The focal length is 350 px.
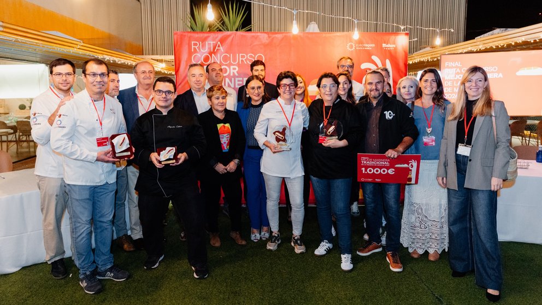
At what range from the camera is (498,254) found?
2.57 meters

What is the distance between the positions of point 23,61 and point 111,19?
6226 millimetres

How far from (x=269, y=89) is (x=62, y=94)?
218 cm

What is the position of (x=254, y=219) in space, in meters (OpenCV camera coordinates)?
(-0.18, 0.72, 3.75)

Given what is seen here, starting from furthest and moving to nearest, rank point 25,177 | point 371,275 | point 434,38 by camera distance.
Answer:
point 434,38
point 25,177
point 371,275

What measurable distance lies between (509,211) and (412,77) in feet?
5.85

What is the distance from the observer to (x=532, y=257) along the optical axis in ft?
10.7

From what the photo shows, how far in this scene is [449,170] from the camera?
2.74 meters

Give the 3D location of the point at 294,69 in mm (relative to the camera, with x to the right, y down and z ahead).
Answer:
(328, -1151, 4789)

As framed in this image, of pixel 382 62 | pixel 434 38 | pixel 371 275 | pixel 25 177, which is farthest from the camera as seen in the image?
pixel 434 38

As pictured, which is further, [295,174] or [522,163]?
[522,163]

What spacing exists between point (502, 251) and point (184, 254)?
316cm

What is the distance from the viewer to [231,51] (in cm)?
468

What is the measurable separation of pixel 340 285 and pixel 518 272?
1.58m

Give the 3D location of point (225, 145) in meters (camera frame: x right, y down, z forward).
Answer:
(-0.45, -0.07, 3.44)

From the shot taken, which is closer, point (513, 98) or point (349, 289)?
point (349, 289)

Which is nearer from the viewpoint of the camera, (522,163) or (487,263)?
(487,263)

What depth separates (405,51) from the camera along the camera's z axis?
479cm

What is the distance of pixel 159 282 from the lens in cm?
292

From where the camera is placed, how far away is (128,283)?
2902 millimetres

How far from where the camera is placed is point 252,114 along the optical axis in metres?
3.60

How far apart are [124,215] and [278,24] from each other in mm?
11971

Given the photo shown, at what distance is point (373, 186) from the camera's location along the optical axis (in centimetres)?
316
